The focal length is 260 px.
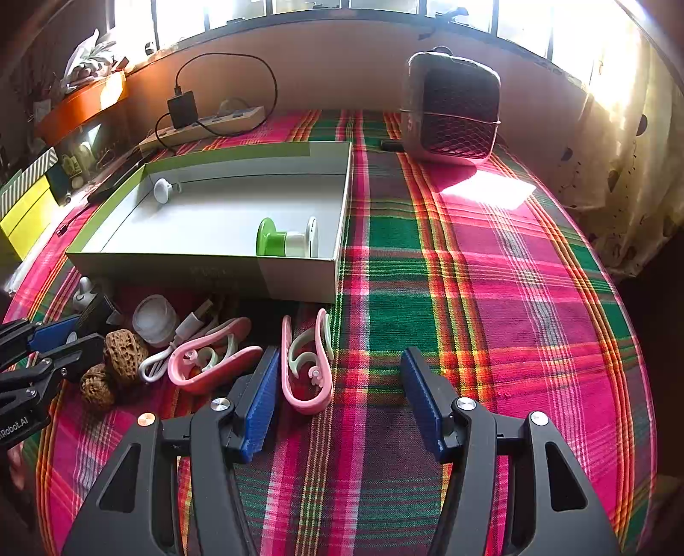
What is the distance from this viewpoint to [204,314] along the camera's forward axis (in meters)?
0.122

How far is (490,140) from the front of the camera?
0.230 metres

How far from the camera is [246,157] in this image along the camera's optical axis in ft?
0.719

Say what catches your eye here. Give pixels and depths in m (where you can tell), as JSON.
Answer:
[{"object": "small mesh-fronted heater", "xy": [453, 107]}, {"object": "white cable", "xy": [158, 359]}, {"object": "pink clip", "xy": [308, 364], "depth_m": 0.124}, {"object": "power strip", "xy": [205, 122], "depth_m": 0.346}]

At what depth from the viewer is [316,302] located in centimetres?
14.5

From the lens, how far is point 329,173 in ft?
0.753

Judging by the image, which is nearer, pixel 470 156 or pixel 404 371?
pixel 404 371

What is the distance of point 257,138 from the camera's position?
1.042 feet

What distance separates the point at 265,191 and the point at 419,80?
188mm

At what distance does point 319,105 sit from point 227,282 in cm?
44.8

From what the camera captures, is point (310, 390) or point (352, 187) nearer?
point (310, 390)

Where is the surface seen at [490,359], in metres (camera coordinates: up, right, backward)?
(-0.039, 0.082, -0.123)

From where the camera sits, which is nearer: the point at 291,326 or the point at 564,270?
the point at 291,326

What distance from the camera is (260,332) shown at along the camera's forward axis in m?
0.135

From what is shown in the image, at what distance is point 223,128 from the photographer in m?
0.343

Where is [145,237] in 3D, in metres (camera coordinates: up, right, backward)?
(0.045, -0.176, -0.187)

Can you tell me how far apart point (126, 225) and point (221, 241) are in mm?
139

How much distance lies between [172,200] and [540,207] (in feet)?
1.311
